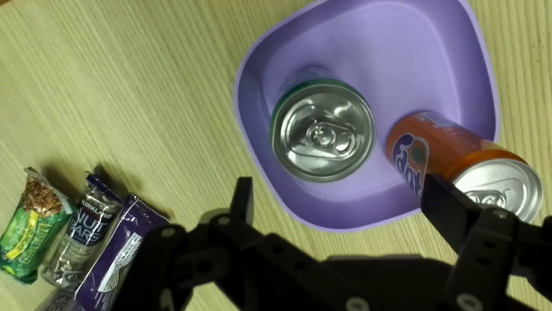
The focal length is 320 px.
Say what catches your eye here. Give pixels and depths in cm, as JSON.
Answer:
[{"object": "nut bar", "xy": [86, 233], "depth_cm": 29.6}, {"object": "Fanta can", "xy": [431, 147], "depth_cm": 20.0}, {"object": "Sprite can", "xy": [324, 131], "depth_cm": 16.9}]

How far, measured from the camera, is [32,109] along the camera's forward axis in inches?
10.92

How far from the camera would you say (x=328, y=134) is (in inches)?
6.68

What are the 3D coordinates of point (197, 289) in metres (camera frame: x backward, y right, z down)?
(-0.341, -0.087, 0.144)

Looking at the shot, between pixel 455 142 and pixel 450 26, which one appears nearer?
pixel 455 142

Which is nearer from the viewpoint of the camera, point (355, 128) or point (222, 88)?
point (355, 128)

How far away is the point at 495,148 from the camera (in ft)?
0.570

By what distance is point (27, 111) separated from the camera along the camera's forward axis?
0.912 feet

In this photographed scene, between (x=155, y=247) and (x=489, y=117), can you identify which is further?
(x=489, y=117)

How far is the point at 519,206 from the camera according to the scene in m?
0.170

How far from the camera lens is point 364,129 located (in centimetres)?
16.9

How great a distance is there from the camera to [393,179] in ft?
0.943

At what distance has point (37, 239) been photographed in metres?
0.294

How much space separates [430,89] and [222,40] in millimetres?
172

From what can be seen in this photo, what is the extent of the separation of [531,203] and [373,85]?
13.6 cm

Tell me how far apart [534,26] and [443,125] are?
0.379ft

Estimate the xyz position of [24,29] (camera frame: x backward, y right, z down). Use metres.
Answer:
(-0.254, -0.203, -0.101)

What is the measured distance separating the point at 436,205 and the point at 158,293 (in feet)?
0.406
